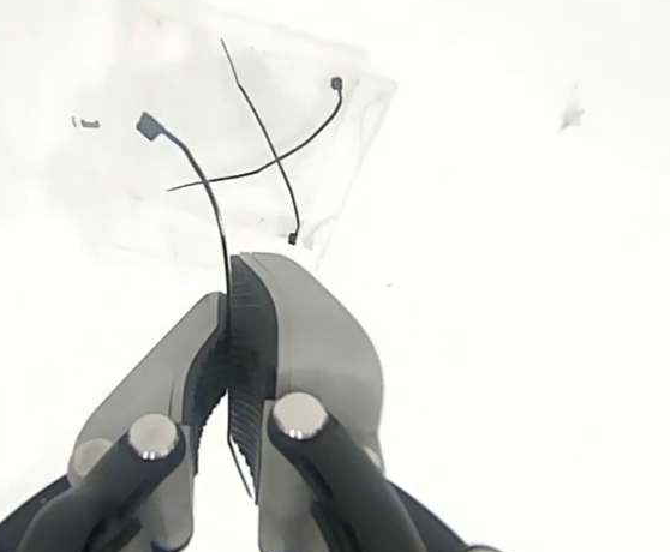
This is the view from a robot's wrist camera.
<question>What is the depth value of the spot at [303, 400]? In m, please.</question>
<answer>Close to 0.089 m.</answer>
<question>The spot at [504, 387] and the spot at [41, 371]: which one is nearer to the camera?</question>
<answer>The spot at [41, 371], it seems.</answer>
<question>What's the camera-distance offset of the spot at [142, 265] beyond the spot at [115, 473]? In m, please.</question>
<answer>0.186 m.</answer>
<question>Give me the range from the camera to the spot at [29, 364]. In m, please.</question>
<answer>0.281 m.</answer>
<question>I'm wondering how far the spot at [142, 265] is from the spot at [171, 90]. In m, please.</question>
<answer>I get 0.089 m.</answer>
